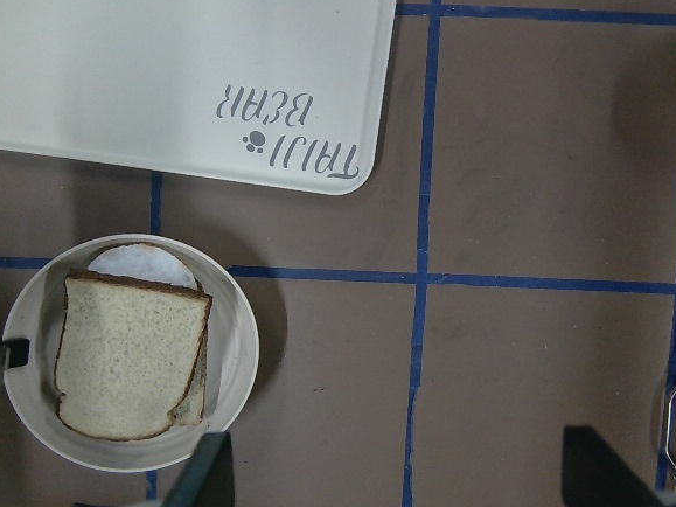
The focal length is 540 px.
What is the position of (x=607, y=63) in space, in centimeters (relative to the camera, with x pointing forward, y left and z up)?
(47.0, -23.8, 16.8)

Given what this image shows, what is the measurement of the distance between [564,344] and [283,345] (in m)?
0.260

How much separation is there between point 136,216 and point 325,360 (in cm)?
21.8

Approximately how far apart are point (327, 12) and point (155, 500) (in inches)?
18.92

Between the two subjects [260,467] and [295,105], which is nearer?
[295,105]

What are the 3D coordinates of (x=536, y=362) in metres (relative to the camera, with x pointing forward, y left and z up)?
(0.498, -0.183, -0.101)

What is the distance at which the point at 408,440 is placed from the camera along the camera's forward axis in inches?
20.11

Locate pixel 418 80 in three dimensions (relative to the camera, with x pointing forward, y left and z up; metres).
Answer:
(0.479, -0.072, 0.154)

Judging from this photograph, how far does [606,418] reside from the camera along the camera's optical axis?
50.0 cm

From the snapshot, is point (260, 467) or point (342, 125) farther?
point (260, 467)

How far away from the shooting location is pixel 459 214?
1.602 ft

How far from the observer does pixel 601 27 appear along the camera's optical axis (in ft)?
1.533

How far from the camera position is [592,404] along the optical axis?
499 millimetres

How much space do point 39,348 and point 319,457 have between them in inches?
10.63

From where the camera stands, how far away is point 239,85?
0.484 metres

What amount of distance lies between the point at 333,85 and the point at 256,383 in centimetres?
28.2

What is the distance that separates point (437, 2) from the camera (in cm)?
47.1

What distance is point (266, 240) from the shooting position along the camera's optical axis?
49.9 cm

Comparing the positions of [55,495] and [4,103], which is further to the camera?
[55,495]

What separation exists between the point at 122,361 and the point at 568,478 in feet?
1.342

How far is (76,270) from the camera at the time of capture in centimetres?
46.8
